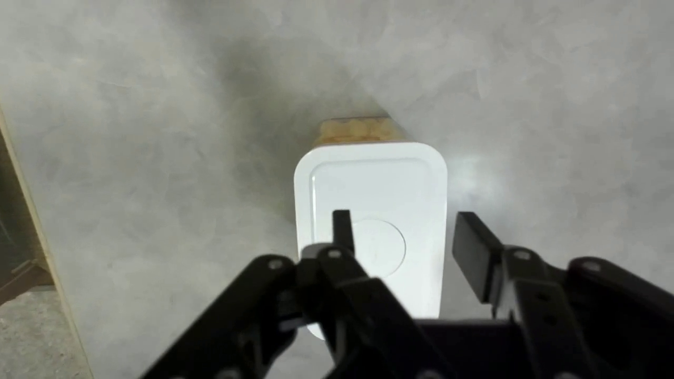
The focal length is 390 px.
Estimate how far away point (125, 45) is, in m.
0.384
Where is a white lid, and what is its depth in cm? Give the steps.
Location: (380, 179)
Edge pixels: (297, 229), (445, 229)
Size in pixels = 445 - 297 = 148 px
Real size ≈ 10.7 cm
Depth = focal length · real size / size in pixels = 390 · 10.7 / 148 = 28.2 cm
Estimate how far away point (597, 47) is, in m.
0.384
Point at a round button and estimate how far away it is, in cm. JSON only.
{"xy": [377, 237], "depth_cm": 28.3}
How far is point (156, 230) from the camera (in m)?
0.457
